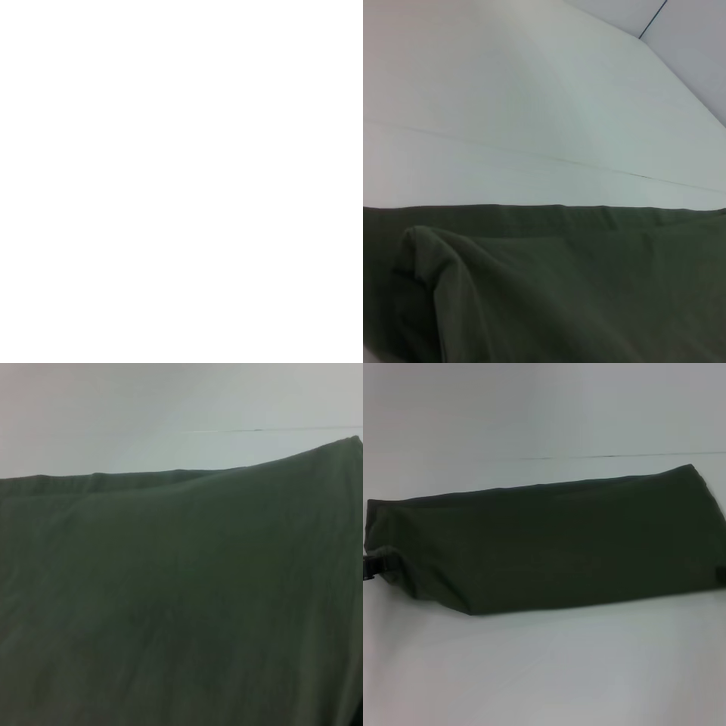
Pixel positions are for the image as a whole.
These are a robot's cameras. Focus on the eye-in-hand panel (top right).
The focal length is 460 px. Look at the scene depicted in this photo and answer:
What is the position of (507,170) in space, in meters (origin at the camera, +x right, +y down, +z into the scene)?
(-0.033, -0.010, 0.412)

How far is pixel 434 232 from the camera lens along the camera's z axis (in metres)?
0.30

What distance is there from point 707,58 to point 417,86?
816 millimetres

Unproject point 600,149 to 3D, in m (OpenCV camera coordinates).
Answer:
(0.069, -0.039, 0.560)

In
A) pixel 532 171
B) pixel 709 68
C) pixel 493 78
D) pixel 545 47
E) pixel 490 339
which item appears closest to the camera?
pixel 490 339

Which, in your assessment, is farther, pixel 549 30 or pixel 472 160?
pixel 549 30

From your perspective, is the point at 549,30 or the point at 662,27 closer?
the point at 549,30

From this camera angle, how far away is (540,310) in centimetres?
30.6

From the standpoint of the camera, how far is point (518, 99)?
535 millimetres

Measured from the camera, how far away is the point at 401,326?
0.24m

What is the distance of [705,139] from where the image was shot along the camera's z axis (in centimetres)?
84.7

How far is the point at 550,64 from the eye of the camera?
682 mm

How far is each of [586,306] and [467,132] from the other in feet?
0.63

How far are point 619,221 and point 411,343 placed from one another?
261mm

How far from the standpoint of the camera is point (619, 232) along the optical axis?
1.439ft

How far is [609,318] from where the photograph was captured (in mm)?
339

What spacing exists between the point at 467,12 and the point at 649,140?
1.040 feet

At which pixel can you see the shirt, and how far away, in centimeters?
(610, 287), 36.7 centimeters
